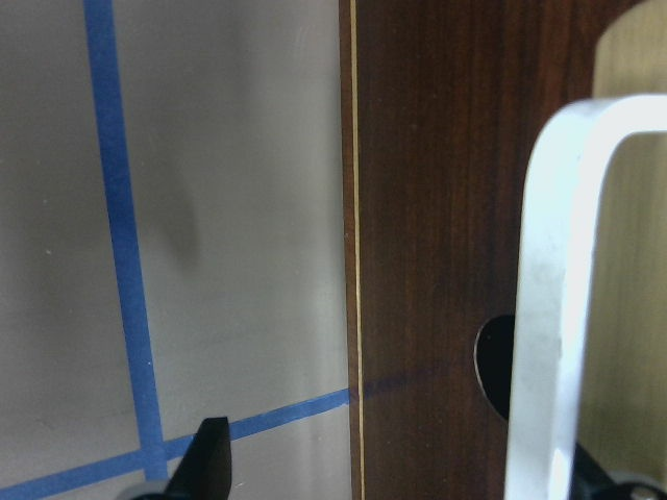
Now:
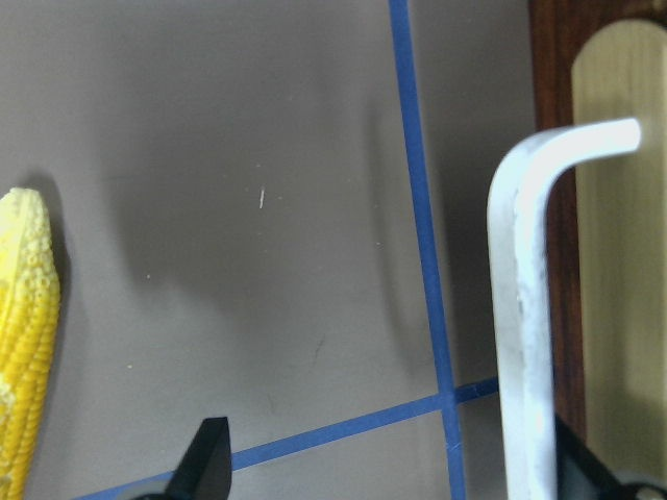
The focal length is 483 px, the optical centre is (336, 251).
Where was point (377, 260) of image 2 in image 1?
[50, 275]
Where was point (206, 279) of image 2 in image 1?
out of view
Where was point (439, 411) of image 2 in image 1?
[141, 472]
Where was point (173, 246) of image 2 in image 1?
out of view
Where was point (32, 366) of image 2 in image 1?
out of view
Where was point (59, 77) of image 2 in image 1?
out of view
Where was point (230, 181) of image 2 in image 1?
out of view
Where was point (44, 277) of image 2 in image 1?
out of view
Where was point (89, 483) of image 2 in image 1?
out of view
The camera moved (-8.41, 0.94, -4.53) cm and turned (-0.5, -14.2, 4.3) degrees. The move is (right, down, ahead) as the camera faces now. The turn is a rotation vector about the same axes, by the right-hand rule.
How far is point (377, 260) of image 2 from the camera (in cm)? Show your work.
Same point in image 1: (50, 275)
Lens distortion: small
Without the rotation = (50, 275) rotated by (0.5, 14.2, -4.3) degrees = (196, 283)
Disparity in x = 196 - 377 = -181 px
Pixels from centre = 196 - 336 = -140 px
Depth = (focal length · move right - pixels from centre · move ahead) / disparity = (483 · (-8.41) - (-140) · (-4.53)) / (-181) = (-4062.03 - 634.2) / (-181) = -4696.23 / (-181) = 25.9 cm
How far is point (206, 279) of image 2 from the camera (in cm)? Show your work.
Same point in image 1: out of view, so can't triangulate
Estimated depth ≈ 23.6 cm
